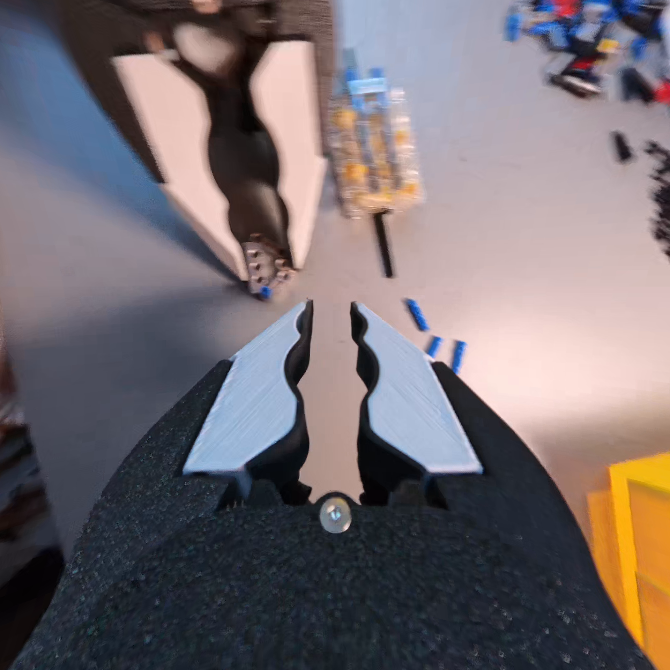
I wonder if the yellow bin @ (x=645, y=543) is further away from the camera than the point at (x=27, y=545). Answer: no
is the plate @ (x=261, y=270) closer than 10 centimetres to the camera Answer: no
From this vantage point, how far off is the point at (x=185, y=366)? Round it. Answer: The depth is 18 centimetres.
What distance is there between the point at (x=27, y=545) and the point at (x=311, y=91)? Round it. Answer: Roughly 37 centimetres.
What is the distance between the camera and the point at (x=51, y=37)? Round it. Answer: 17 centimetres or so.
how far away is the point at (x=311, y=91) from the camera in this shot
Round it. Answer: 12 centimetres, roughly.
